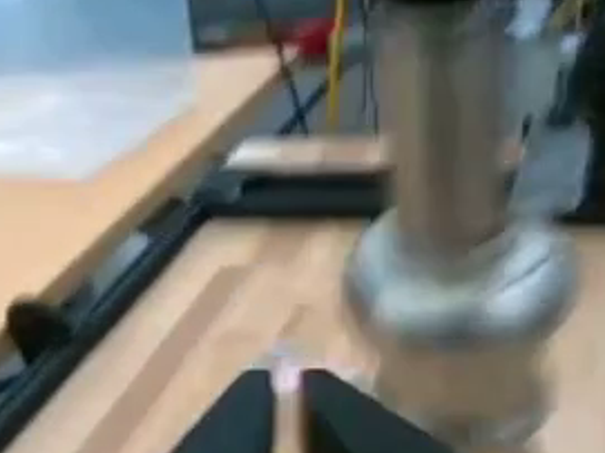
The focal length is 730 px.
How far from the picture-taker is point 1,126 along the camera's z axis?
0.767 meters

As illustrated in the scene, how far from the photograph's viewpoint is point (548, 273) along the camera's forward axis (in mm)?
304

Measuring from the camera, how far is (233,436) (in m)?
0.079

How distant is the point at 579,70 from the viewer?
0.524 metres

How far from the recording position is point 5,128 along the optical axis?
0.768m

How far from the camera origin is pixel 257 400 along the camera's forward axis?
0.090m
